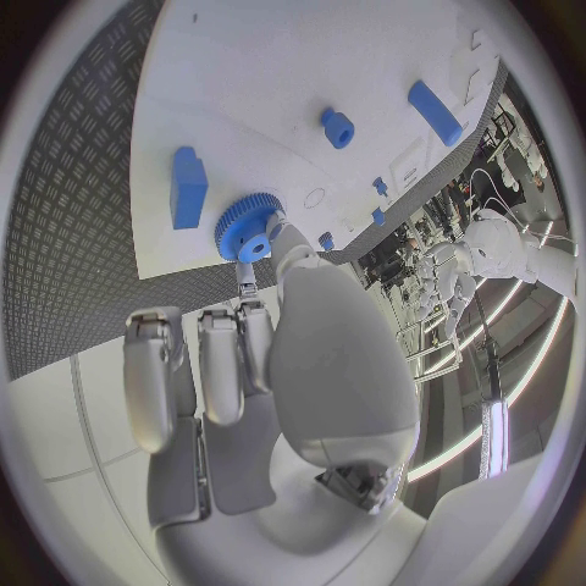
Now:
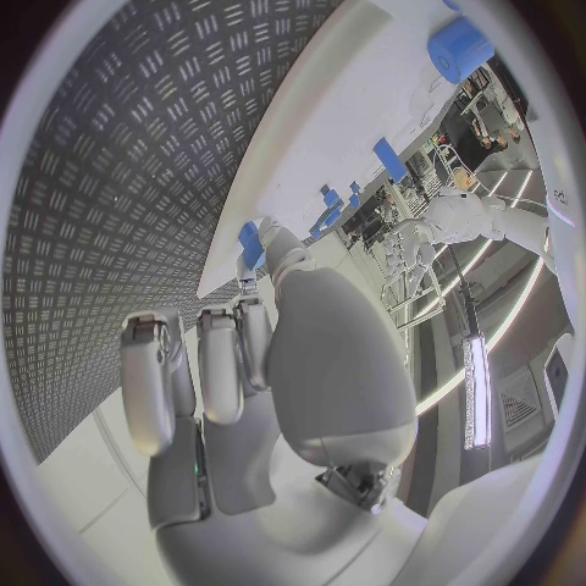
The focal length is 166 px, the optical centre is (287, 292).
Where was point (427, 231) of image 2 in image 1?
[467, 258]
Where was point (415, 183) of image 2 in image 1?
[443, 222]
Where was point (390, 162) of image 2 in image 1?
[435, 116]
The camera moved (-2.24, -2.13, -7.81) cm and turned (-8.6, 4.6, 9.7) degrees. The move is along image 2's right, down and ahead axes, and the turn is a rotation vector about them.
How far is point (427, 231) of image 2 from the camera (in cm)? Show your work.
In image 1: (467, 258)
Lens distortion: too large to triangulate
Depth ≈ 27.0 cm
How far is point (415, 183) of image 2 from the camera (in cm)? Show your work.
In image 1: (443, 222)
Lens distortion: too large to triangulate
Depth ≈ 62.2 cm
